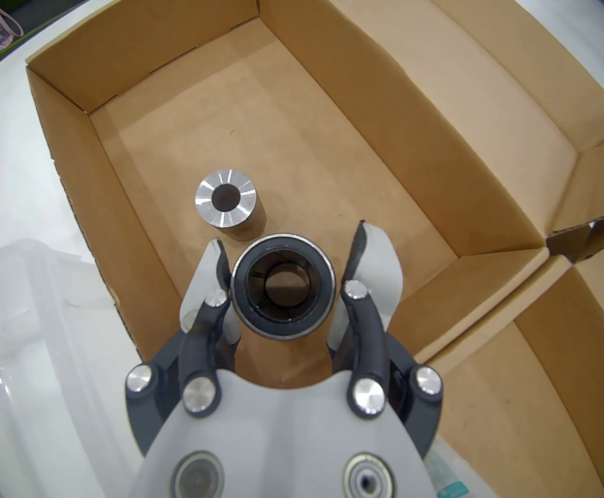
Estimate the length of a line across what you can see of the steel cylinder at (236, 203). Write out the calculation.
True size: about 3.5 cm
Edges: (204, 220), (257, 193)
Apparent size = sqrt((257 - 204)^2 + (220 - 193)^2) = 59 px
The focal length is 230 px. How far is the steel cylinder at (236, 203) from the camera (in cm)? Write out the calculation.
Depth = focal length * true size / apparent size = 230 * 3.5 / 59 = 13.6 cm
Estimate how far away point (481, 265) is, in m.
0.14
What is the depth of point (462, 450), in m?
0.15
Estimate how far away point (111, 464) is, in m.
0.07
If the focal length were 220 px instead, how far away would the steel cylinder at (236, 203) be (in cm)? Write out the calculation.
Depth = focal length * true size / apparent size = 220 * 3.5 / 59 = 13.1 cm
